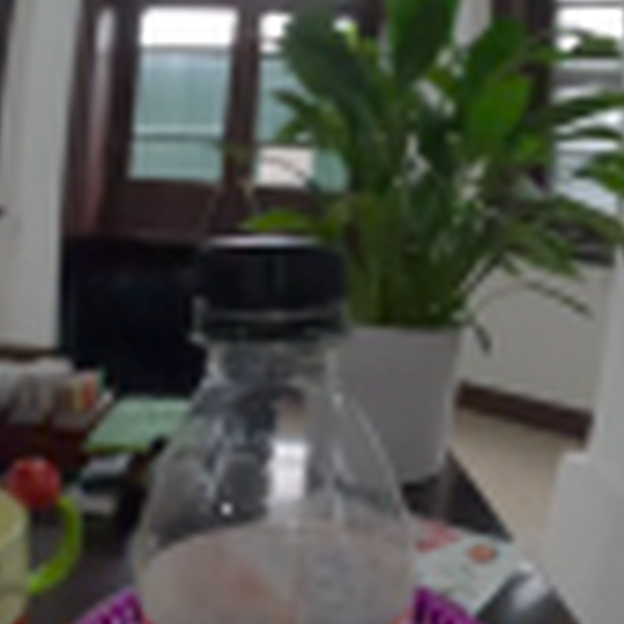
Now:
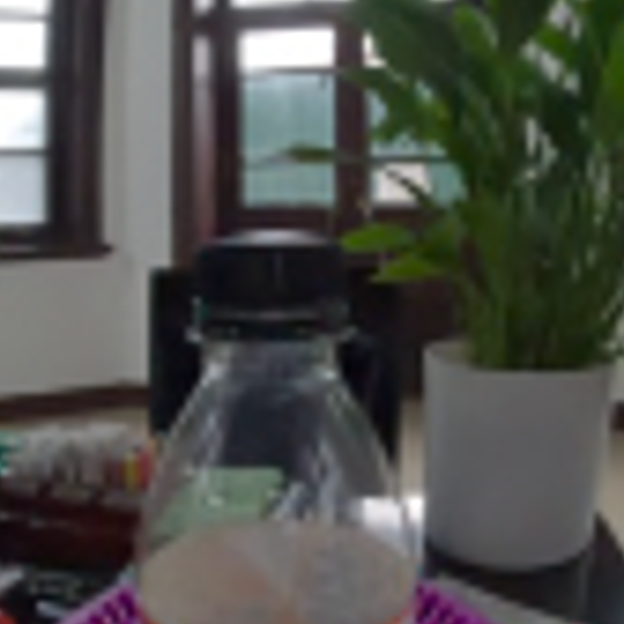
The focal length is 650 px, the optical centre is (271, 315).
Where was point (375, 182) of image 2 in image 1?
[258, 164]
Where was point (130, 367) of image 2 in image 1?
[15, 329]
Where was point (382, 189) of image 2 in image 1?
[265, 171]
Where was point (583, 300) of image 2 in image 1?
[441, 280]
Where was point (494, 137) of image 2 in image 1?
[380, 149]
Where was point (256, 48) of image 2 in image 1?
[157, 25]
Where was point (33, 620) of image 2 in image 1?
hidden
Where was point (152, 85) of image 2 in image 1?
[55, 54]
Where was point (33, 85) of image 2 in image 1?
out of view
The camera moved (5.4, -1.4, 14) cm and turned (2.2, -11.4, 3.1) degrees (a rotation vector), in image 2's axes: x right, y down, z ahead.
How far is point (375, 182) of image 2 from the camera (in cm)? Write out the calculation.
Same point in image 1: (258, 164)
Lens distortion: small
Without the rotation = (258, 164) rotated by (-2.2, 11.4, -3.1) degrees = (380, 186)
Shift in x = 380 - 375 = 5 px, too small to triangulate
Depth ≈ 359.7 cm
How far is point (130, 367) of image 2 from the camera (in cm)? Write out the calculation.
Same point in image 1: (15, 329)
Lens distortion: too large to triangulate
Depth ≈ 367.5 cm
